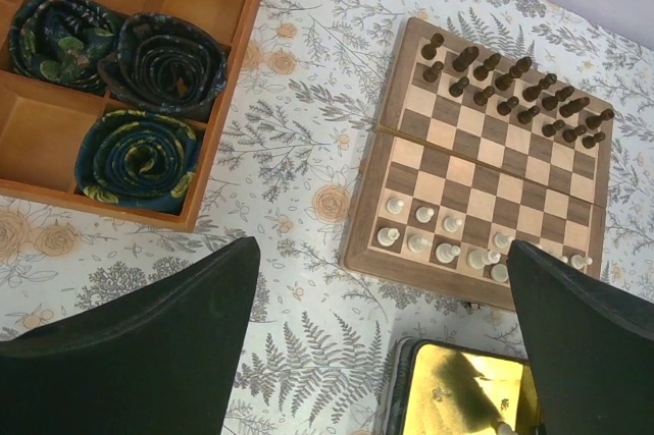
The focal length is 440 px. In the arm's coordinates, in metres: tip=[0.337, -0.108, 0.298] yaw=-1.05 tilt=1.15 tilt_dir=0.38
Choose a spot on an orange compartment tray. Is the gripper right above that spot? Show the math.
Orange compartment tray: pixel (22, 140)
Spot straight below the gripper: (295, 287)
Gap right in the image ≈ -0.240 m
Gap up in the image ≈ 0.119 m
Image right, in the arm's axes = (cos(yaw), sin(yaw)) = (cos(-1.05), sin(-1.05)) = (0.498, -0.867)
Image up, in the arm's axes = (-sin(yaw), cos(yaw)) = (0.867, 0.498)
Move = gap right × image right + gap up × image up = -0.240 × (0.498, -0.867) + 0.119 × (0.867, 0.498) = (-0.016, 0.267) m
New position = tip + move = (0.337, -0.108) + (-0.016, 0.267) = (0.321, 0.159) m
Length of the move = √((-0.016)² + 0.267²) = 0.267 m
Lined up (within 0.02 m)? 0.267 ≥ 0.02, so no
